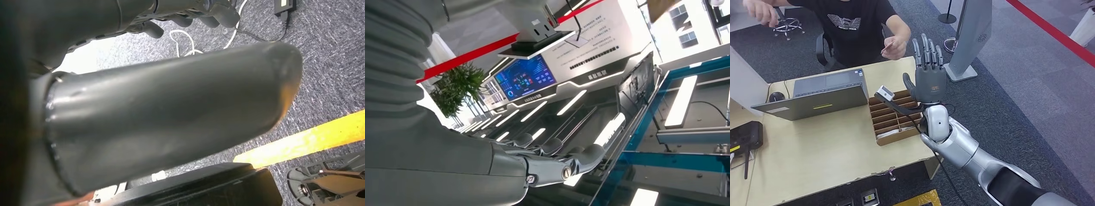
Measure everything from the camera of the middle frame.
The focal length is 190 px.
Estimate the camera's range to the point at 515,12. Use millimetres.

Around 1256 millimetres

